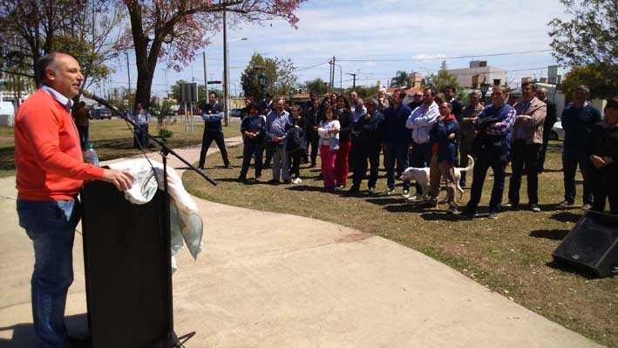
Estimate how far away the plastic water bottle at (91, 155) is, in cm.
335.4
